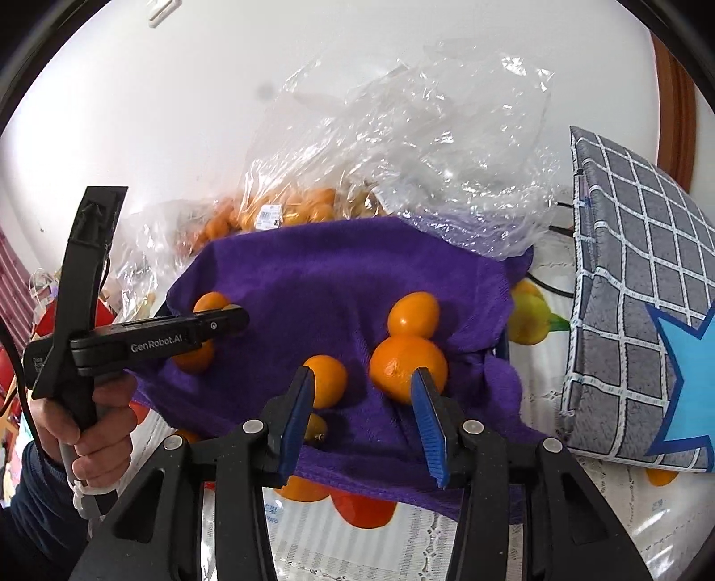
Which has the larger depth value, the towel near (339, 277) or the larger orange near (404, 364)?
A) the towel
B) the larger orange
A) the towel
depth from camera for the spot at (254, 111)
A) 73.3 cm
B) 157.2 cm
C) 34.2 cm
C) 34.2 cm
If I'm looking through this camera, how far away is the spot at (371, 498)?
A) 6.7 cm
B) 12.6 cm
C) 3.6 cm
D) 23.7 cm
B) 12.6 cm
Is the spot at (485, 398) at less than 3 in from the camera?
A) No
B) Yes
A) No
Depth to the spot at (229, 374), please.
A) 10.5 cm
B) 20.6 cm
B) 20.6 cm
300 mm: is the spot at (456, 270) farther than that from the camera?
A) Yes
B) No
B) No
